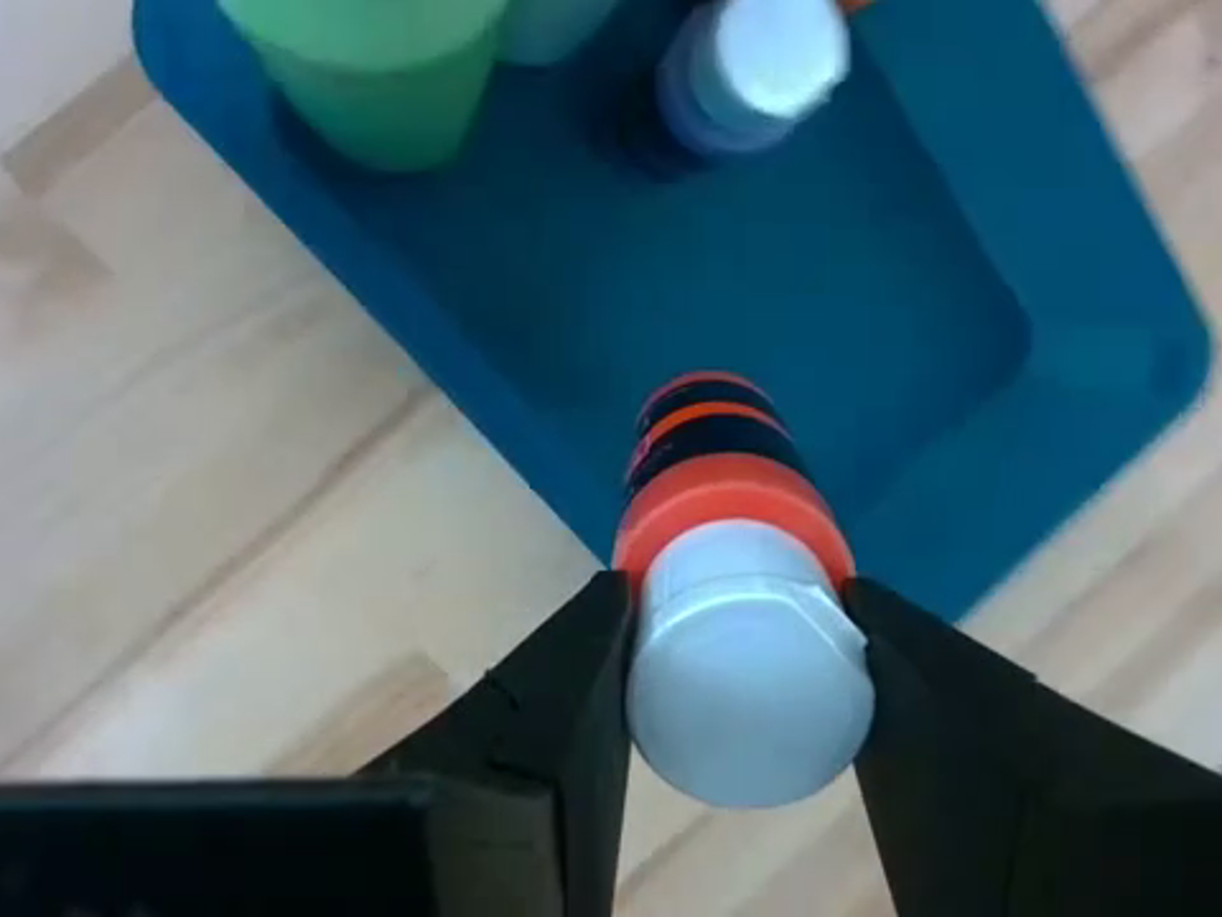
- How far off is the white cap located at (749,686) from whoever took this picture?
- About 9 cm.
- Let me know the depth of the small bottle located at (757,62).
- About 16 cm.
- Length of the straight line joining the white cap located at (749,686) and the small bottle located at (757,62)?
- About 13 cm.
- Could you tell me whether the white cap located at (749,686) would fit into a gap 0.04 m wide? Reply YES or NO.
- YES.
